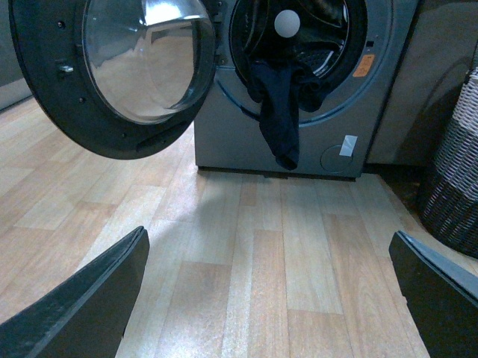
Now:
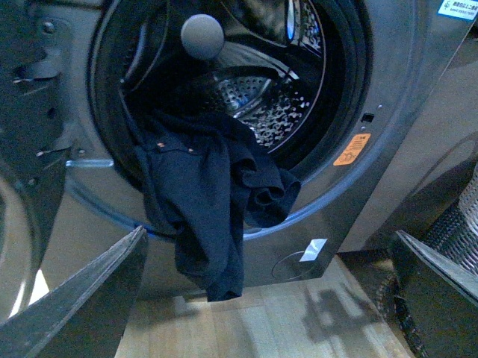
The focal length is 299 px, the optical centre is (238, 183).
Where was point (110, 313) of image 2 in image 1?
on the gripper
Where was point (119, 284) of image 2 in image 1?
on the gripper
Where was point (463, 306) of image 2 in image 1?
on the gripper
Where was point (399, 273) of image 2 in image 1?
on the gripper
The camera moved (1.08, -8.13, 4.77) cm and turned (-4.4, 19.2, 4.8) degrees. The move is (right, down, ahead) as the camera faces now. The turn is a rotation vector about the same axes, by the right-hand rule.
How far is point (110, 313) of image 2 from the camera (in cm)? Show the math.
Same point in image 1: it moves with the camera, so can't triangulate
Depth by eye: about 7.8 cm
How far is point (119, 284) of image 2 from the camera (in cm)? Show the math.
Same point in image 1: it moves with the camera, so can't triangulate
Depth by eye: about 8.1 cm
